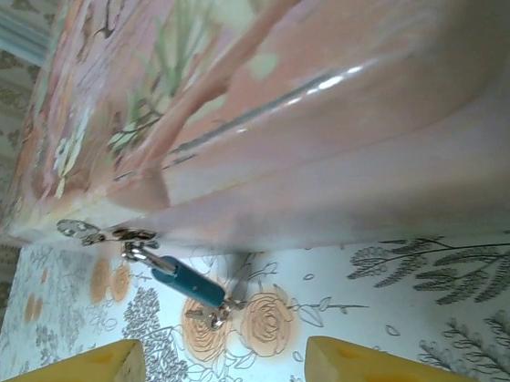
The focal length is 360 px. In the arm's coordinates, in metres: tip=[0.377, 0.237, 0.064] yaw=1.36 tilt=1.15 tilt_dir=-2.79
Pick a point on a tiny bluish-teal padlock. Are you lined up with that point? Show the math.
Tiny bluish-teal padlock: at (192, 280)
Spot straight below the gripper: (333, 360)
Error right in the picture ≈ -0.036 m
Error up in the picture ≈ 0.031 m
Picture right, in the arm's axes = (cos(yaw), sin(yaw)) = (cos(1.36), sin(1.36)) = (0.209, 0.978)
Picture up, in the arm's axes = (-sin(yaw), cos(yaw)) = (-0.978, 0.209)
Move = error right × picture right + error up × picture up = -0.036 × (0.209, 0.978) + 0.031 × (-0.978, 0.209) = (-0.038, -0.029) m
Target = tip + move = (0.377, 0.237) + (-0.038, -0.029) = (0.339, 0.208) m
Length of the move = √((-0.038)² + (-0.029)²) = 0.048 m
Lined up (within 0.02 m)? 0.048 ≥ 0.02, so no
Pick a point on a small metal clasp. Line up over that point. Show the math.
Small metal clasp: at (100, 232)
Spot straight below the gripper: (333, 360)
Error right in the picture ≈ -0.042 m
Error up in the picture ≈ 0.043 m
Picture right, in the arm's axes = (cos(yaw), sin(yaw)) = (cos(1.36), sin(1.36)) = (0.209, 0.978)
Picture up, in the arm's axes = (-sin(yaw), cos(yaw)) = (-0.978, 0.209)
Move = error right × picture right + error up × picture up = -0.042 × (0.209, 0.978) + 0.043 × (-0.978, 0.209) = (-0.051, -0.032) m
Target = tip + move = (0.377, 0.237) + (-0.051, -0.032) = (0.326, 0.205) m
Length of the move = √((-0.051)² + (-0.032)²) = 0.060 m
Lined up before moving (within 0.02 m)? 0.060 ≥ 0.02, so no
